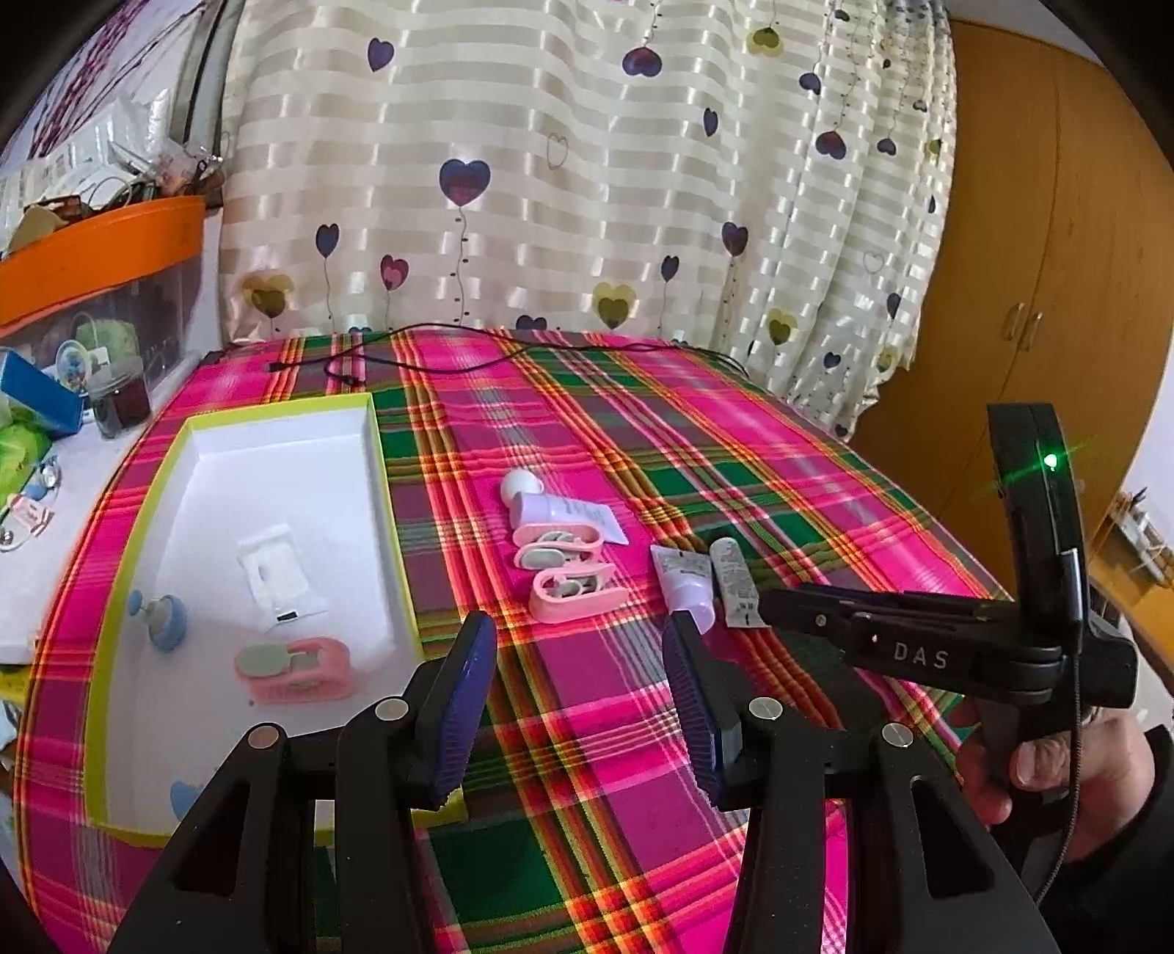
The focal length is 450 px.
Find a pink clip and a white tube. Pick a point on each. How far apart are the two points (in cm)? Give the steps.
Pink clip: at (564, 594), depth: about 22.5 cm
White tube: at (682, 571), depth: about 23.3 cm
Gap across the image: about 6.3 cm
Depth gap = 23.3 - 22.5 = 0.8 cm
Straight-line distance = sqrt(gap across the image^2 + depth gap^2) = sqrt(6.3^2 + 0.8^2) = 6.4 cm
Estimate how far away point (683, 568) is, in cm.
23.9
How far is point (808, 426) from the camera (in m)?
0.521
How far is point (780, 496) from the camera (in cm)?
35.7
